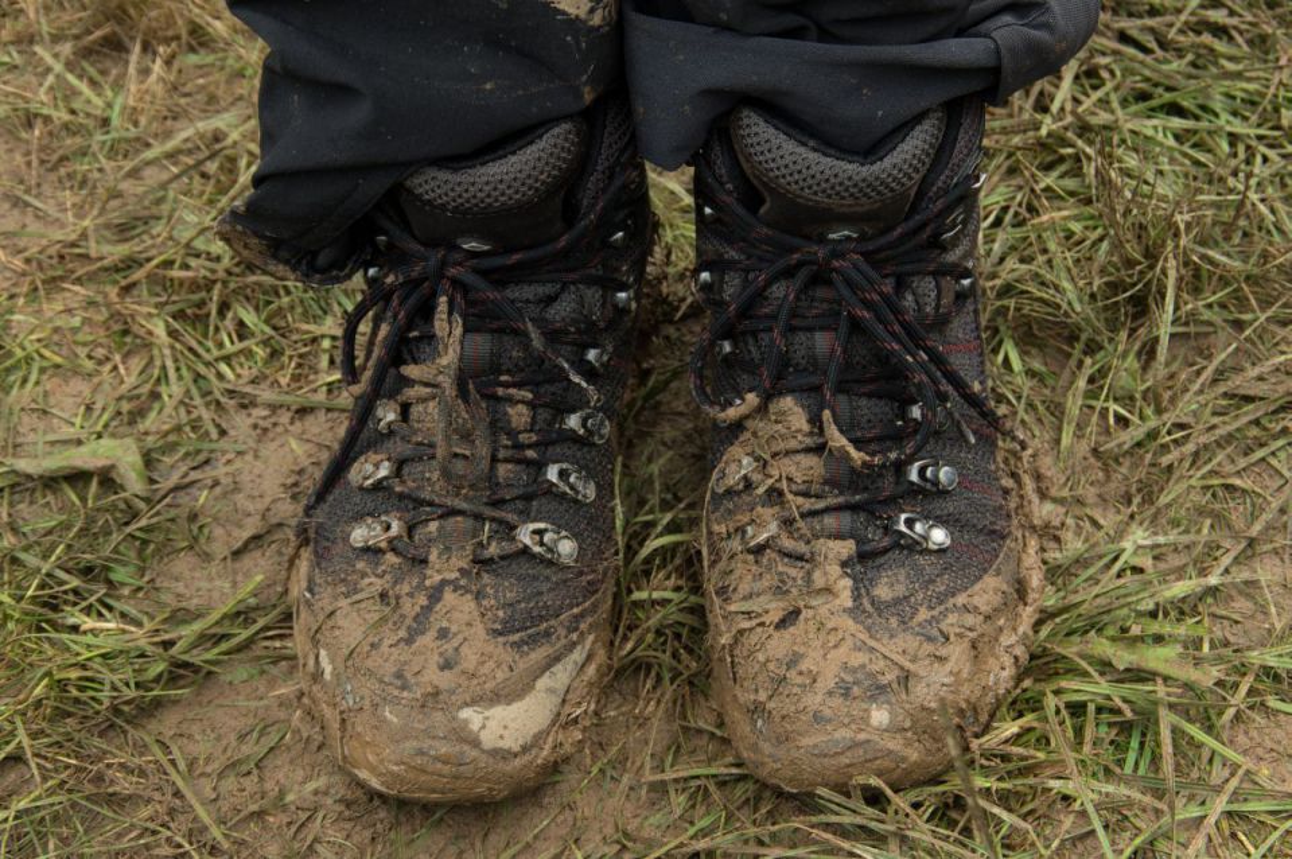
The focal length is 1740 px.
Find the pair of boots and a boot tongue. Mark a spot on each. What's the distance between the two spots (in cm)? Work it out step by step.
Pair of boots: pixel (793, 477), depth ≈ 62.0 cm
Boot tongue: pixel (833, 175), depth ≈ 57.0 cm
Offset in the image plane ≈ 10.0 cm
Depth offset = 62.0 - 57.0 = 5.0 cm
Total distance = √(offset in the image plane² + depth offset²) = √(10.0² + 5.0²) = 11.2 cm
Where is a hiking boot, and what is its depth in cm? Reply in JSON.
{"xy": [475, 469], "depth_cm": 61.4}
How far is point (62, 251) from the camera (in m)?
0.801
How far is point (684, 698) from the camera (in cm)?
65.0
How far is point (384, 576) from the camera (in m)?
0.612
